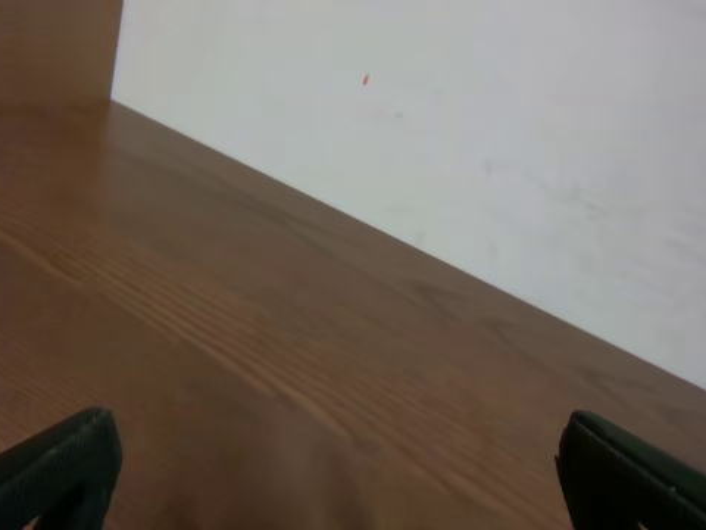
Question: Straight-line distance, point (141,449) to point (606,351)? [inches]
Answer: roughly 21.1 inches

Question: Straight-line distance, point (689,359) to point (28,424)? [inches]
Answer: roughly 26.7 inches

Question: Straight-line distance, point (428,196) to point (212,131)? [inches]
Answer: roughly 12.3 inches

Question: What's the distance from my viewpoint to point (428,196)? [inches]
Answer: That's 24.0 inches.

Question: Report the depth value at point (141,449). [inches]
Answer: Roughly 10.4 inches from the viewpoint.

